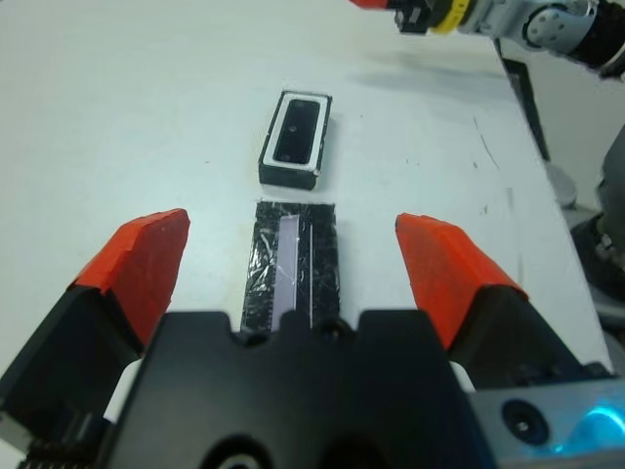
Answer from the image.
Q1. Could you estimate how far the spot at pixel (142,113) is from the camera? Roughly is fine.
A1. 28 cm

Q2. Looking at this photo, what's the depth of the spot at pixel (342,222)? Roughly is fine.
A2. 22 cm

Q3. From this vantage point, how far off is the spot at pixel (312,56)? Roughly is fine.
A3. 35 cm

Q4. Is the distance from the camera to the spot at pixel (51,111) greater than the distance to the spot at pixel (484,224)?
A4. Yes

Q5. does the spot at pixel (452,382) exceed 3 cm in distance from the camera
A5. Yes

